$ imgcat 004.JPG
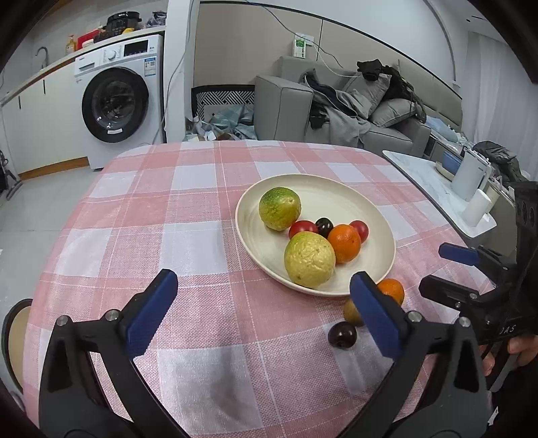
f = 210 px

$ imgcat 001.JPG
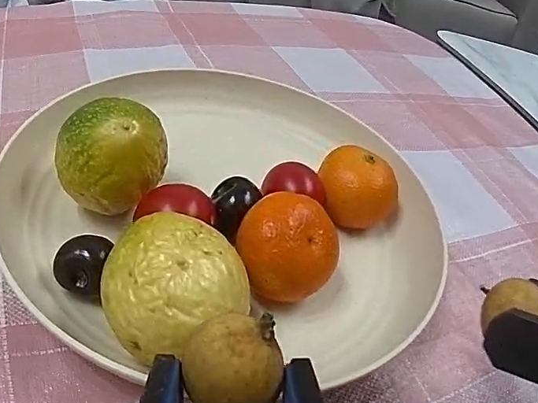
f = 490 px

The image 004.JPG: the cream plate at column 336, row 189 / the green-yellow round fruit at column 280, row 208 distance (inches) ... 5.3
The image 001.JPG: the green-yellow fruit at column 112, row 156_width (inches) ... 1.8
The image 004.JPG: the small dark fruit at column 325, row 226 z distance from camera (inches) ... 8.9
